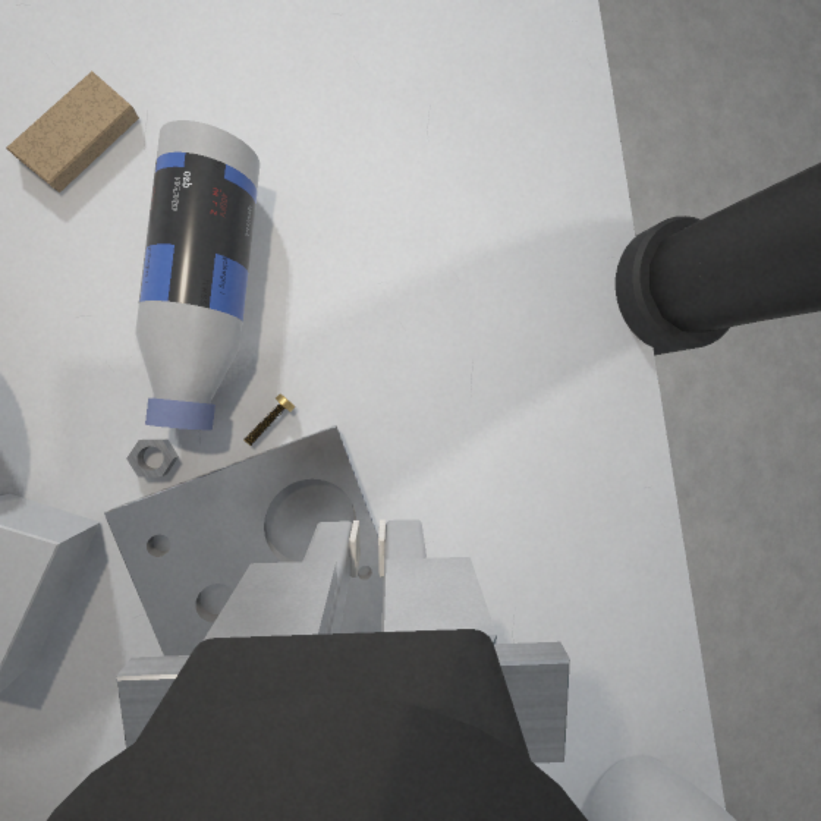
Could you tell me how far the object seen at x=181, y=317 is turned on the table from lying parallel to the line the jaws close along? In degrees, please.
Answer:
83
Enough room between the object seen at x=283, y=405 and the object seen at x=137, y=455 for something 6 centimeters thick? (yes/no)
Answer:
no
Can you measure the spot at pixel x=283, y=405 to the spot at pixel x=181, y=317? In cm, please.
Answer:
7
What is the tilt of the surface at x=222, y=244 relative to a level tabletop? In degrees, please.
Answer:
36
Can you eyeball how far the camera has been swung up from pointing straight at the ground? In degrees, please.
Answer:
13
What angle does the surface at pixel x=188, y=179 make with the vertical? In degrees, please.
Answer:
83
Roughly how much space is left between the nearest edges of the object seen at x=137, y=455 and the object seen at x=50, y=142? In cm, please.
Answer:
13
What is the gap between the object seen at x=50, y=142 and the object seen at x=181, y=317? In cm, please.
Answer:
3
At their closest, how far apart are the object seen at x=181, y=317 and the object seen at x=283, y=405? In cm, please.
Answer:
2
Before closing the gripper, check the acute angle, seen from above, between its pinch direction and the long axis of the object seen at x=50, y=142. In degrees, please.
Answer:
49
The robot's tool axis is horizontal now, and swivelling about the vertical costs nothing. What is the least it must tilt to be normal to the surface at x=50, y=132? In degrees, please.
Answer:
90
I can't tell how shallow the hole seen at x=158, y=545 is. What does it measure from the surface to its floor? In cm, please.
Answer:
1
